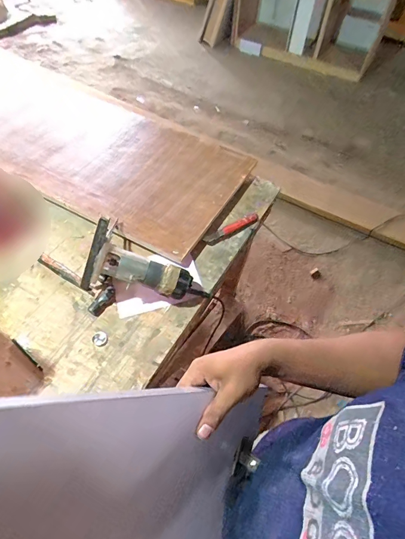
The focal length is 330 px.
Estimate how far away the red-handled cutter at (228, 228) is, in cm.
92.3
